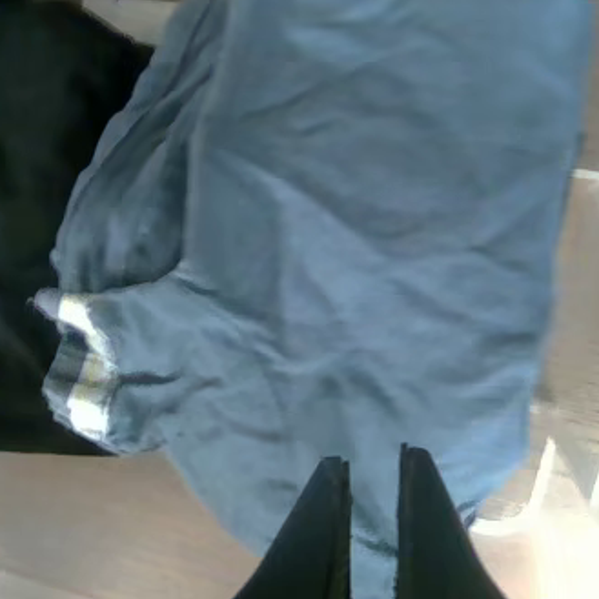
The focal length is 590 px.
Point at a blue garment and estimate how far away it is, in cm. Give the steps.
Location: (332, 335)
Edges: (72, 205), (551, 289)
Apparent span = sqrt((551 - 72)**2 + (289 - 205)**2) = 486 px
Physical span ~ 17.0 cm
Distance from the camera = focal length * physical span / apparent span = 590 * 17.0 / 486 = 20.6 cm
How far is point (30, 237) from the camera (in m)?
0.226
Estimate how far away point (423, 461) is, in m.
0.088
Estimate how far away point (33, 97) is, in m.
0.208
